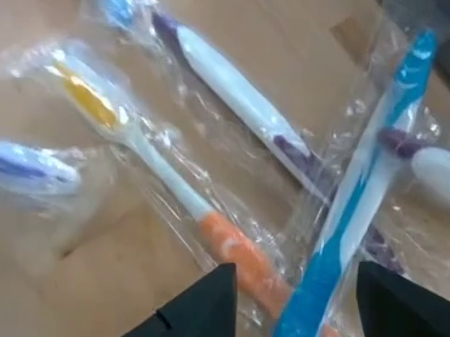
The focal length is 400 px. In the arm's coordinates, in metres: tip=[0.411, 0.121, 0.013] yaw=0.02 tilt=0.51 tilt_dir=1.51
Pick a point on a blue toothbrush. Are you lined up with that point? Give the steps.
Blue toothbrush: at (347, 227)
Going straight down, the gripper lands at: (304, 281)
Error right in the picture: about 0.012 m
Error up in the picture: about 0.016 m
Picture right, in the arm's axes = (cos(yaw), sin(yaw)) = (cos(0.02), sin(0.02)) = (1.000, 0.020)
Picture up, in the arm's axes = (-sin(yaw), cos(yaw)) = (-0.020, 1.000)
Move = error right * picture right + error up * picture up = 0.012 * (1.000, 0.020) + 0.016 * (-0.020, 1.000) = (0.012, 0.016) m
New position = tip + move = (0.411, 0.121) + (0.012, 0.016) = (0.423, 0.137) m
Length of the move = sqrt(0.012^2 + 0.016^2) = 0.02000 m
Lined up (within 0.02 m)? 0.02000 >= 0.02, so no
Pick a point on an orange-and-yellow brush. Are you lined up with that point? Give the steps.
Orange-and-yellow brush: at (164, 177)
Going straight down, the gripper lands at: (304, 281)
Error right in the picture: about -0.043 m
Error up in the picture: about 0.033 m
Picture right, in the arm's axes = (cos(yaw), sin(yaw)) = (cos(0.02), sin(0.02)) = (1.000, 0.020)
Picture up, in the arm's axes = (-sin(yaw), cos(yaw)) = (-0.020, 1.000)
Move = error right * picture right + error up * picture up = -0.043 * (1.000, 0.020) + 0.033 * (-0.020, 1.000) = (-0.044, 0.032) m
New position = tip + move = (0.411, 0.121) + (-0.044, 0.032) = (0.367, 0.153) m
Length of the move = sqrt((-0.044)^2 + 0.032^2) = 0.054 m
Lined up (within 0.02 m)? 0.054 >= 0.02, so no
